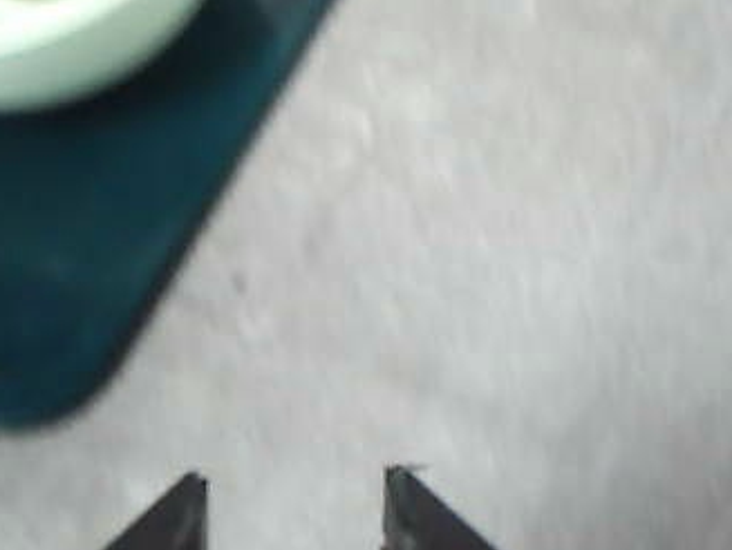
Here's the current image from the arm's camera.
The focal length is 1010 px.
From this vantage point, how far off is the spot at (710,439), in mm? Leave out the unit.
248
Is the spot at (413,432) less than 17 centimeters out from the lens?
No.
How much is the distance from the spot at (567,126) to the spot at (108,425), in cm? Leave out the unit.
14.8
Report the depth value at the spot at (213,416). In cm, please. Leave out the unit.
25.4
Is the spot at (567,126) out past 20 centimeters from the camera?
Yes.
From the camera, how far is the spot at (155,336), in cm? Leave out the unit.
26.4
